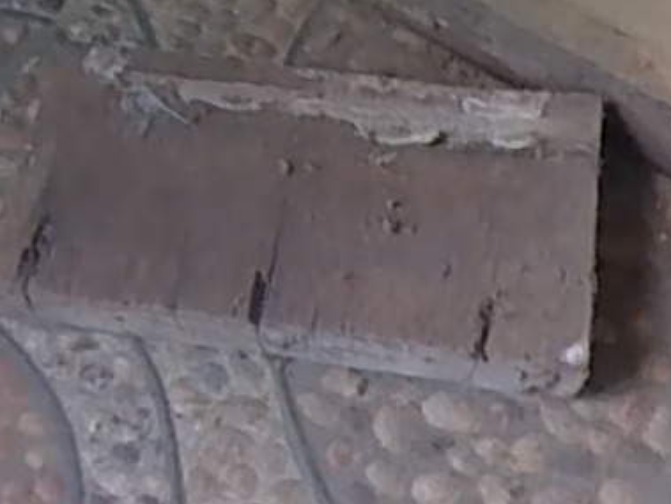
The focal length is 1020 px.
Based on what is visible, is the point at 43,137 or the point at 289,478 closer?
the point at 289,478

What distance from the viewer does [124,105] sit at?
37.9 centimetres

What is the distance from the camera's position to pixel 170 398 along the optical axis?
35.4cm

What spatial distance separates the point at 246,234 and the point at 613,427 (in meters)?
0.139

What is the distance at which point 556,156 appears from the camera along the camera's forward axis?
35.6 cm

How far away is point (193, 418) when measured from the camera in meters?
0.351

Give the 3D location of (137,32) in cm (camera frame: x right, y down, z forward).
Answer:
(-8.6, -9.5, 43.7)

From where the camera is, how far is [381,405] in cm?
35.0

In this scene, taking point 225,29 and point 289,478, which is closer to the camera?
point 289,478

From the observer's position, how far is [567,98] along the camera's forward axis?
0.368 m

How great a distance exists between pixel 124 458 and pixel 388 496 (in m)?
0.090

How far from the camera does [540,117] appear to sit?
365mm

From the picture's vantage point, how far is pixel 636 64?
1.181 ft

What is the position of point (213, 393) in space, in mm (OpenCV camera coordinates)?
(-43, 49, 355)

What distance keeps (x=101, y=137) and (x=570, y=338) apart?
182 mm

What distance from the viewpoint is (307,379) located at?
0.357 meters

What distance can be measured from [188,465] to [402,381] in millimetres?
78

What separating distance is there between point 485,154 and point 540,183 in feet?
0.072

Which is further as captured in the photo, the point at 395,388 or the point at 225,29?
the point at 225,29

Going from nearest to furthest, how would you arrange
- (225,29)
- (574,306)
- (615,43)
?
(574,306) < (615,43) < (225,29)

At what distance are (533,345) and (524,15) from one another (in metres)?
0.128

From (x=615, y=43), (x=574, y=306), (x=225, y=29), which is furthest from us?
(x=225, y=29)

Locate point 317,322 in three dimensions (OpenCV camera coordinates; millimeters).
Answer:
(-6, 23, 334)
